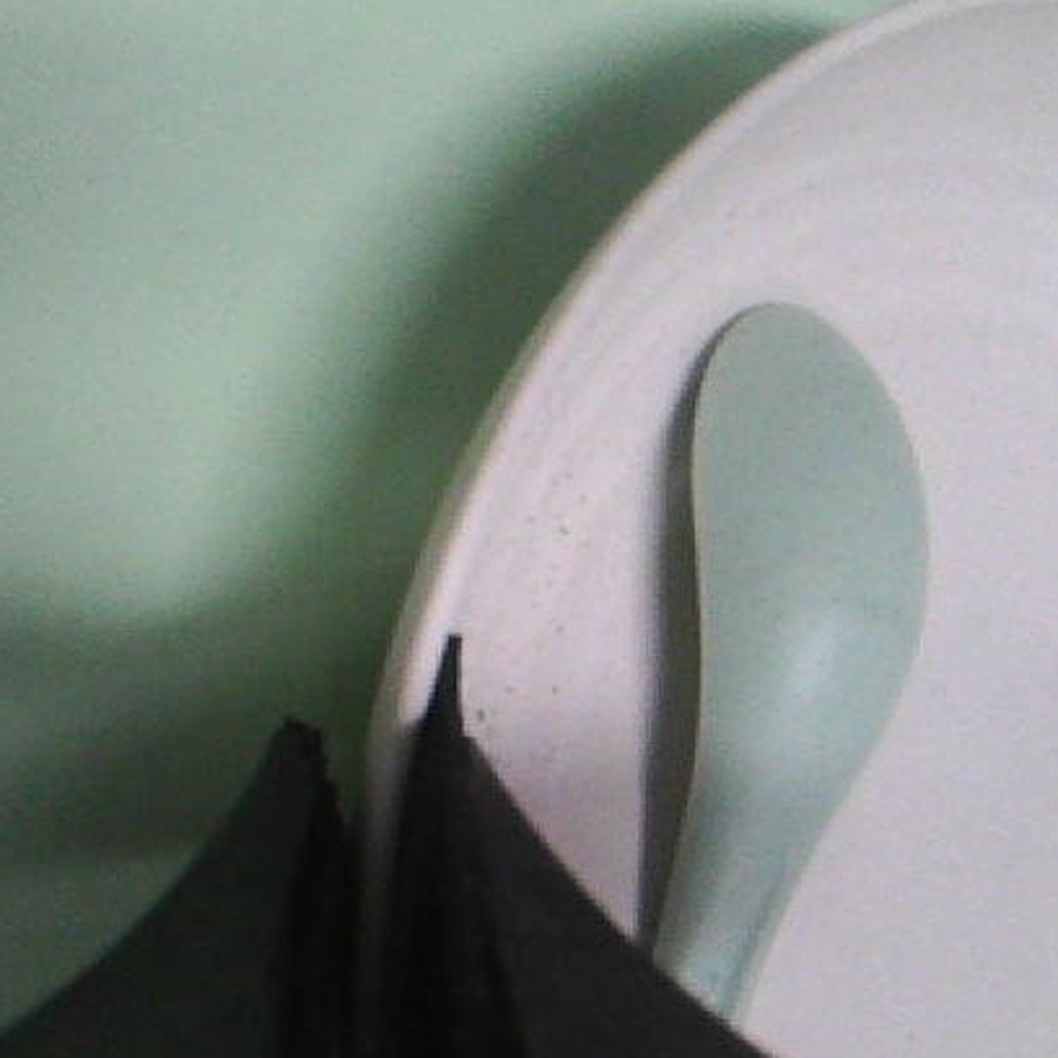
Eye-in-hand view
Report the longest visible dimension of the green spoon located at [810, 527]. Report lengths in mm. Tell me briefly.
=> Around 77 millimetres, longest side.
